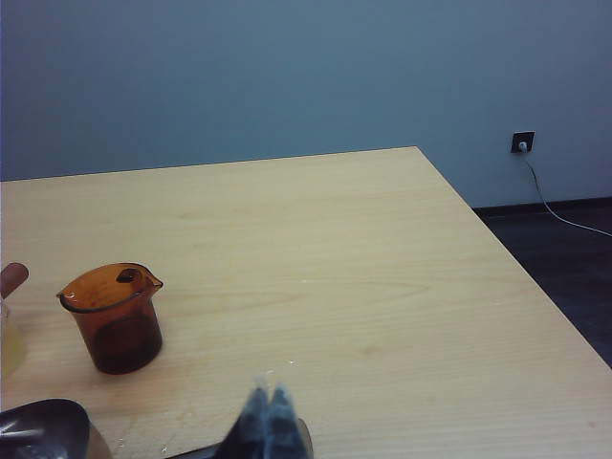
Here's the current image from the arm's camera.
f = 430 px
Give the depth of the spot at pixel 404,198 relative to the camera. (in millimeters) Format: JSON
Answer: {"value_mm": 547}
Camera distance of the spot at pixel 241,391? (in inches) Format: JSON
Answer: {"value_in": 11.6}
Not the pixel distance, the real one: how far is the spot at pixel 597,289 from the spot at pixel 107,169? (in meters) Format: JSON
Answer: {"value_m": 1.942}
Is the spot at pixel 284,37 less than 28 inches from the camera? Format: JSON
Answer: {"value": false}
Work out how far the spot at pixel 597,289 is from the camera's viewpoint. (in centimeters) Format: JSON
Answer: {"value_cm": 159.0}
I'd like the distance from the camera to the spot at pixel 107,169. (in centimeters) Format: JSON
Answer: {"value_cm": 179.1}
